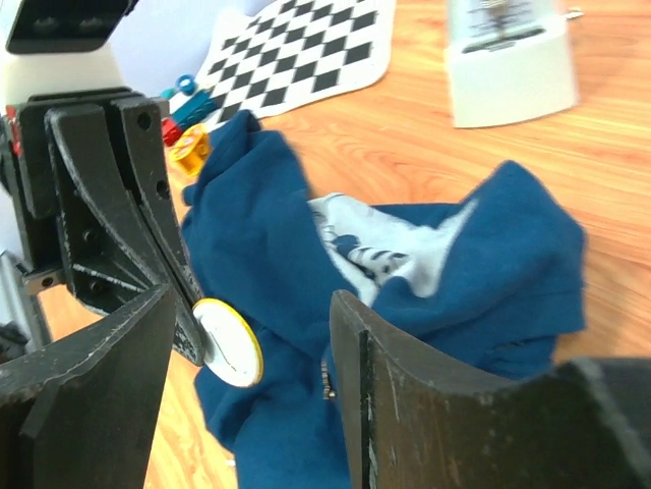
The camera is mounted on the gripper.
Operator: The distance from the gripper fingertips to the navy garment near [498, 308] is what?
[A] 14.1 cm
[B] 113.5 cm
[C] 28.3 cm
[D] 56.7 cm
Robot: A
